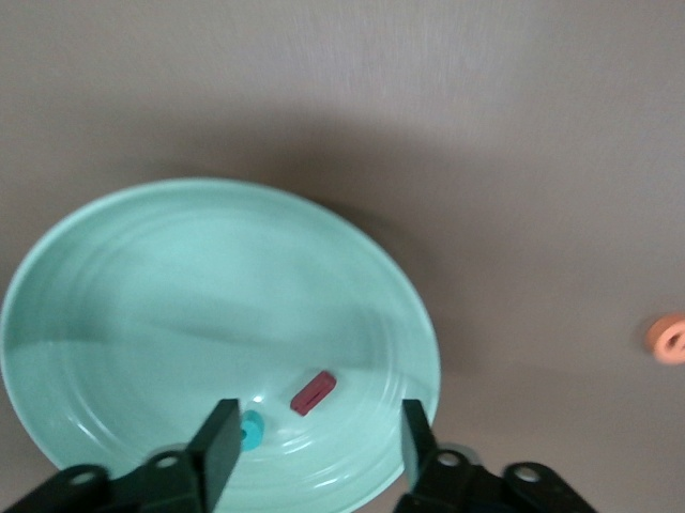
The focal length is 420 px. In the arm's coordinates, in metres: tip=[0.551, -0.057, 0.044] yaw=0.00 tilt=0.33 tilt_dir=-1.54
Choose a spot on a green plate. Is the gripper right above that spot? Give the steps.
Green plate: pixel (177, 296)
Going straight down, the gripper lands at: (323, 346)
Offset right in the picture ≈ -0.069 m
Offset up in the picture ≈ 0.029 m
Picture right, in the arm's axes = (cos(yaw), sin(yaw)) = (cos(0.00), sin(0.00)) = (1.000, 0.000)
Picture up, in the arm's axes = (-sin(yaw), cos(yaw)) = (0.000, 1.000)
Move = offset right × picture right + offset up × picture up = -0.069 × (1.000, 0.000) + 0.029 × (0.000, 1.000) = (-0.069, 0.029) m
New position = tip + move = (0.551, -0.057) + (-0.069, 0.029) = (0.482, -0.028) m
Distance to move = √((-0.069)² + 0.029²) = 0.075 m
Lined up (within 0.02 m)? 0.075 ≥ 0.02, so no
